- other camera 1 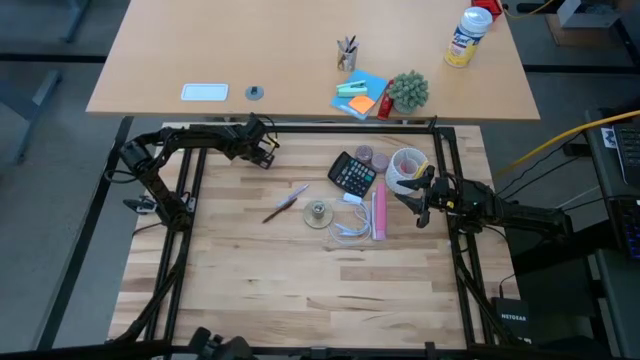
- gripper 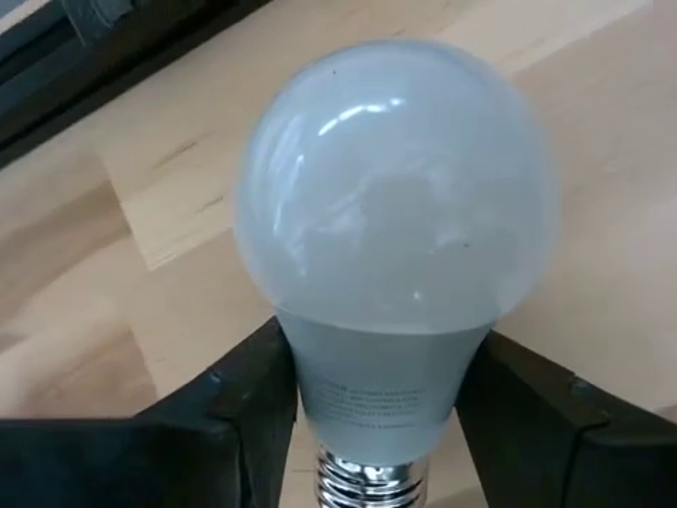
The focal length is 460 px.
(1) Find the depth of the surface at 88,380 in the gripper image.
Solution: about 11.9 cm
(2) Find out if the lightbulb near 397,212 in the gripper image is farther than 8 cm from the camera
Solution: no
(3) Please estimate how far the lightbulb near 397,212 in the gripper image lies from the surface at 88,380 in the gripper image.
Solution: about 10.4 cm
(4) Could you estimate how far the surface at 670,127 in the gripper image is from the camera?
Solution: about 10.5 cm
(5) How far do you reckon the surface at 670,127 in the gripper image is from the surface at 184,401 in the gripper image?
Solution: about 11.6 cm
